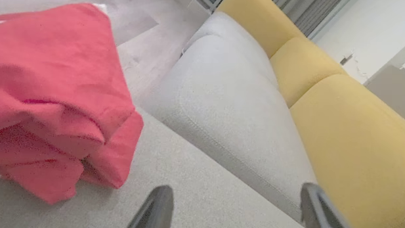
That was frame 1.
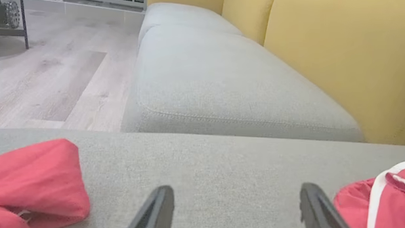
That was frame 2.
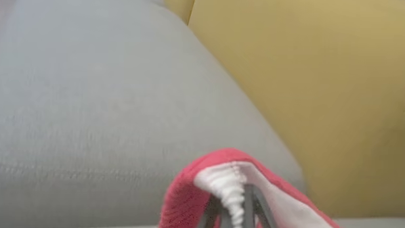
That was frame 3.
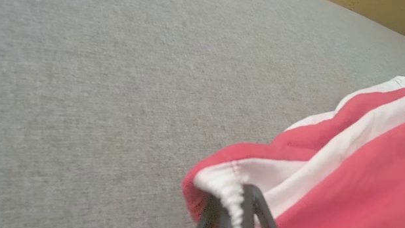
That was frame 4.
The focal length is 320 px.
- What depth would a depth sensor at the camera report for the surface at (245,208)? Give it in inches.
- Around 3.3 inches.
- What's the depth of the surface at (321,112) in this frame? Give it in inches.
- Around 9.0 inches.
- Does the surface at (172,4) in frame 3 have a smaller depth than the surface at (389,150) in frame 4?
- Nope.
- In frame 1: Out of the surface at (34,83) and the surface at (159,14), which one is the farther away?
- The surface at (159,14).
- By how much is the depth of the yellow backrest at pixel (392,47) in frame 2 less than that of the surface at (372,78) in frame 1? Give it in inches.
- 41.7 inches.
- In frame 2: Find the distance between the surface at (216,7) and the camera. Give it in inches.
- Around 98.8 inches.
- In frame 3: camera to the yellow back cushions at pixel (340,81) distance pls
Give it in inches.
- Around 23.0 inches.
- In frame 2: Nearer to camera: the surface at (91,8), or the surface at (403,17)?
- The surface at (403,17).
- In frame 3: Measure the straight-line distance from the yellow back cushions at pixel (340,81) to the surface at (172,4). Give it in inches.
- Around 41.8 inches.
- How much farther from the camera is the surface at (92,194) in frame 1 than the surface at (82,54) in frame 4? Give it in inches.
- 5.1 inches.
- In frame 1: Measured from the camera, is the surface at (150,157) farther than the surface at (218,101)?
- Nope.
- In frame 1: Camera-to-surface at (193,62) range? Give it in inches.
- Around 39.7 inches.
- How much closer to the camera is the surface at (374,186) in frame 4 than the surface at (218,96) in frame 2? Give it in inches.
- 22.1 inches.
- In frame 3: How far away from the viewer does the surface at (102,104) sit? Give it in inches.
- Around 19.5 inches.
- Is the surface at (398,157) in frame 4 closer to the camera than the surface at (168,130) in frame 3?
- Yep.
